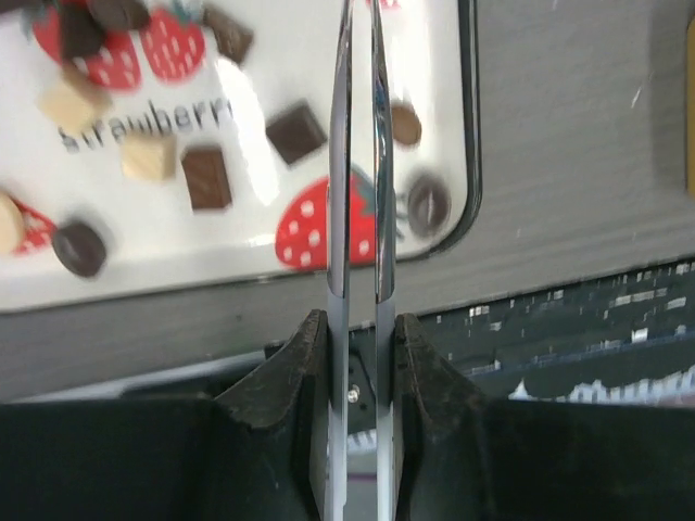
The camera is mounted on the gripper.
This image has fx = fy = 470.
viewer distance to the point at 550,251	0.305 m.
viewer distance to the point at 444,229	0.281 m.
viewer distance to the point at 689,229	0.294 m.
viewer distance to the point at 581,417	0.033 m.
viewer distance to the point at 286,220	0.295 m.
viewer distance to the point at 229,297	0.331 m.
